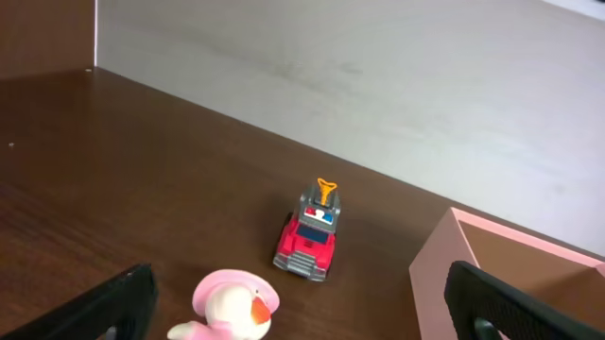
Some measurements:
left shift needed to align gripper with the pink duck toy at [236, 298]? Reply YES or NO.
YES

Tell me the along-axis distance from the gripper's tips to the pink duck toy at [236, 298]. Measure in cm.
About 8.7 cm

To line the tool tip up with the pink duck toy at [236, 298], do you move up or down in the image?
Down

